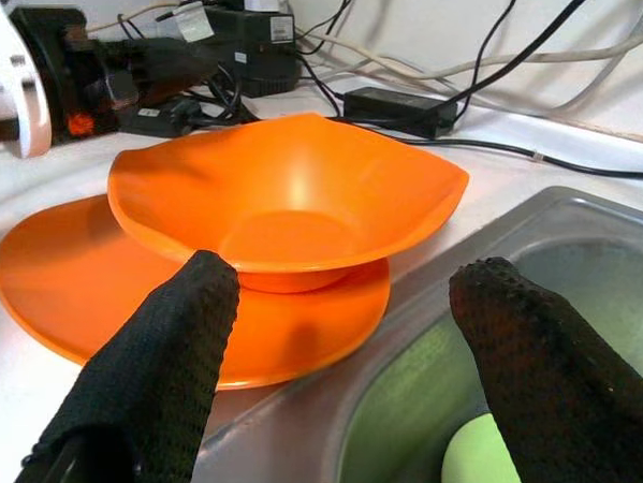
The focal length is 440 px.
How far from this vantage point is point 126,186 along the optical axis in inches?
9.26

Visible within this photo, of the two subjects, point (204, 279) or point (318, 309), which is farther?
point (318, 309)

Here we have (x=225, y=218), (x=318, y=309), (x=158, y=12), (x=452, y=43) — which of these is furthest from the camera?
(x=158, y=12)

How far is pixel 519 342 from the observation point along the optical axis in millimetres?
77

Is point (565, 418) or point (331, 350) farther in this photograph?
point (331, 350)

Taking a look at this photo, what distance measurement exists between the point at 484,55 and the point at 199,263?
1.546 feet

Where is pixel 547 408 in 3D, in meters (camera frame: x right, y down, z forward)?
(0.037, 0.027, 0.069)

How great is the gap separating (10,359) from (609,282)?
38.5 centimetres

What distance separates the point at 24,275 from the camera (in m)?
0.229

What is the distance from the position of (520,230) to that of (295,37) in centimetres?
45.9

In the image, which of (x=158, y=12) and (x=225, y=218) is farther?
(x=158, y=12)

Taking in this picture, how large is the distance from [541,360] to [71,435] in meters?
0.071

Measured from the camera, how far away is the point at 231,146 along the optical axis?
31.3cm

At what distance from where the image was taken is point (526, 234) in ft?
1.057

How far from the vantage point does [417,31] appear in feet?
1.717

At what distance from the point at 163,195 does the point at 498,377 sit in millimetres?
224

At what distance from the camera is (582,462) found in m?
0.063

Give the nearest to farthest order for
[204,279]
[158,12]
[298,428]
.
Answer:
[204,279] → [298,428] → [158,12]

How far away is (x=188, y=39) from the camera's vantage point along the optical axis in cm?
59.8

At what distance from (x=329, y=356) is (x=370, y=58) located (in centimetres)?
47.3

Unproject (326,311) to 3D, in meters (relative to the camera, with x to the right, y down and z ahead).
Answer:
(0.002, 0.037, 0.226)

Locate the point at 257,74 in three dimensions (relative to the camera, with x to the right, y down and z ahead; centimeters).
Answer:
(-9.1, -23.4, 60.2)

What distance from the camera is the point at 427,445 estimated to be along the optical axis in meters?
0.311
